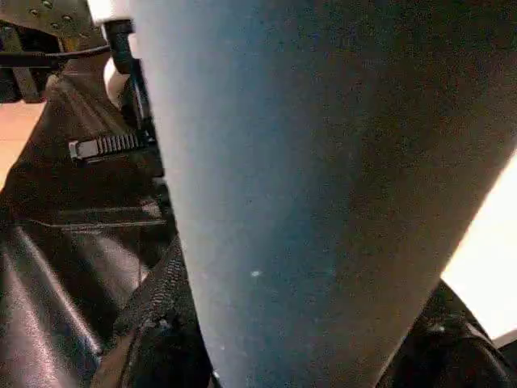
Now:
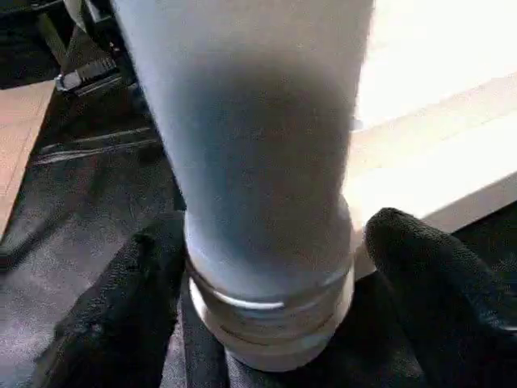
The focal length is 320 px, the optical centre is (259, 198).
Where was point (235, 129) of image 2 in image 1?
moved
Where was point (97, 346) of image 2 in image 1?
on the gripper
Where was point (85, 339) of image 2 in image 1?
on the gripper
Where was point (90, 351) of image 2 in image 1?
on the gripper
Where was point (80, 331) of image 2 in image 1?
on the gripper
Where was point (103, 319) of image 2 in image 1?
on the gripper
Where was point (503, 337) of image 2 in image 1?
on the gripper
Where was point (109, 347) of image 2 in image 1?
on the gripper
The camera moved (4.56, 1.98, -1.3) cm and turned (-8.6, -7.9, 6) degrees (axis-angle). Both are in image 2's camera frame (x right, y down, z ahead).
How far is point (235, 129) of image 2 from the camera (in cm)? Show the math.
Match in image 1: it moved, so can't triangulate
Estimated depth: about 4.6 cm
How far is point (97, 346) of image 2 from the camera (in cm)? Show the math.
Match in image 1: it moves with the camera, so can't triangulate
Estimated depth: about 5.5 cm
